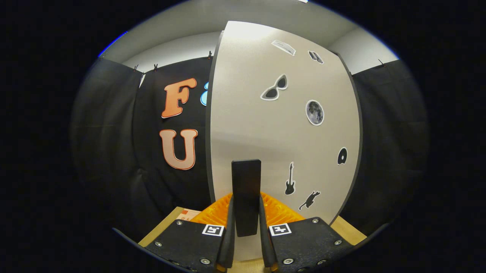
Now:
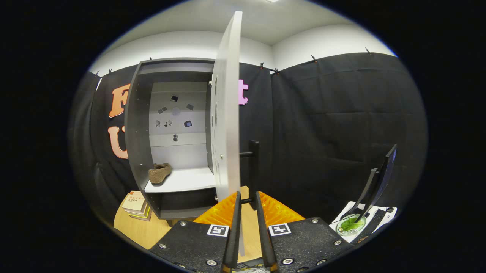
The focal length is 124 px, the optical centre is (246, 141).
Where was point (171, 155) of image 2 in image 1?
hidden
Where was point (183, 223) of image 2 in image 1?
on the gripper
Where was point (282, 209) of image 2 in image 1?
on the gripper
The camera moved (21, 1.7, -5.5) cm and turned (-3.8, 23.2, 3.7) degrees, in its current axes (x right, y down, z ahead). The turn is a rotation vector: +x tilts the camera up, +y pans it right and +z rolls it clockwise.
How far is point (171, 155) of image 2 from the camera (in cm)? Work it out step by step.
Match in image 1: hidden, so can't triangulate
Estimated depth ≈ 62.1 cm
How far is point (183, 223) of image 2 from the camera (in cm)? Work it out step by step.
Match in image 1: it moves with the camera, so can't triangulate
Estimated depth ≈ 6.2 cm
